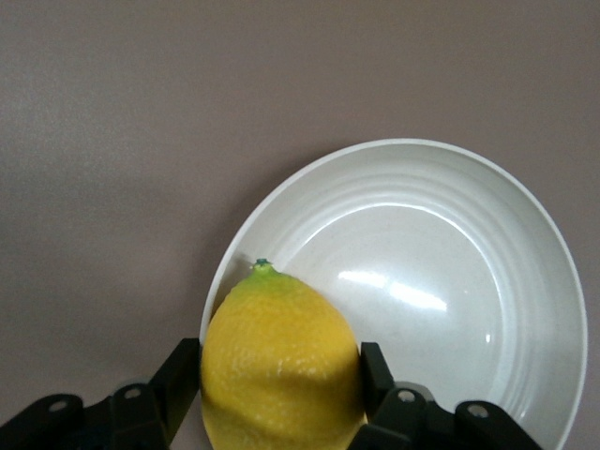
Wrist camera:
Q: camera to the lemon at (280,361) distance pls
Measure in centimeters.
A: 12.3 centimeters
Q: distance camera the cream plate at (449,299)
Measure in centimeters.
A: 19.1 centimeters
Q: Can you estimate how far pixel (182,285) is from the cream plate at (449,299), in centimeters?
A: 13.6 centimeters
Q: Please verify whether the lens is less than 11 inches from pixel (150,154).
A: Yes
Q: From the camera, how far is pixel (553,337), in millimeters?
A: 188 millimeters
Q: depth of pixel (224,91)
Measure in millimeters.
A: 174 millimeters
